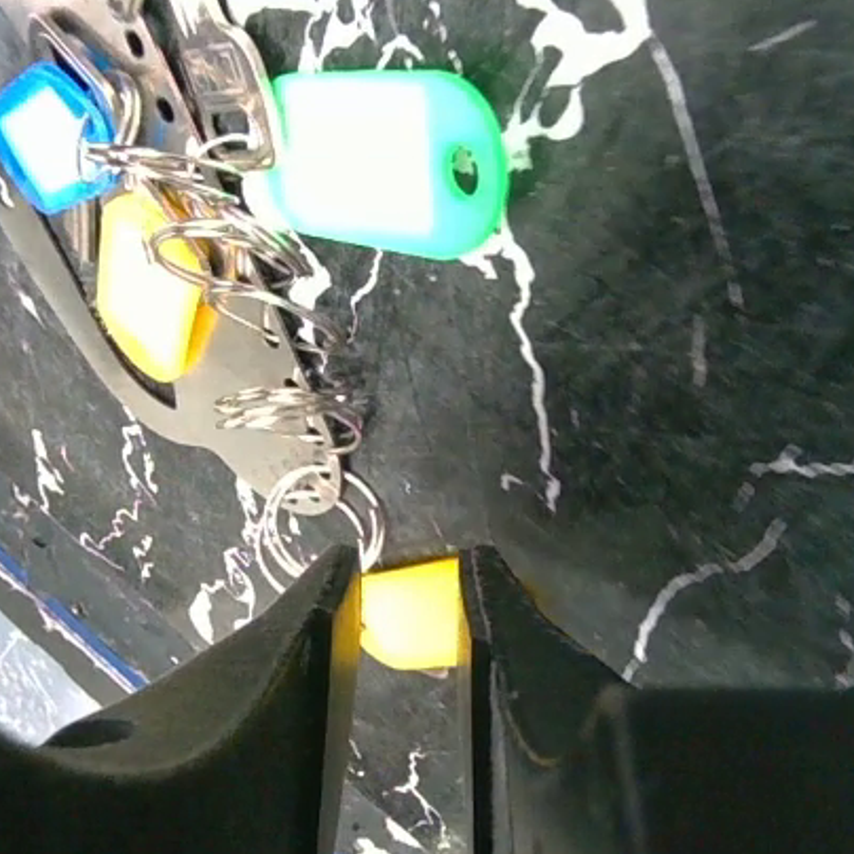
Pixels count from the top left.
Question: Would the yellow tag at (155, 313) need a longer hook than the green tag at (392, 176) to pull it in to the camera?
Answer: yes

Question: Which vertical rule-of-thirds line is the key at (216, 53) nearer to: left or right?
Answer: left

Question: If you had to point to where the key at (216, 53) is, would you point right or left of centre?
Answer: left

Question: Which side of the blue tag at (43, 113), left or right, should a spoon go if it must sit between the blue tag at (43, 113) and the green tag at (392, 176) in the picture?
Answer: right

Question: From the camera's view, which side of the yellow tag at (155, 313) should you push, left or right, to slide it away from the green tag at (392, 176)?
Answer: right

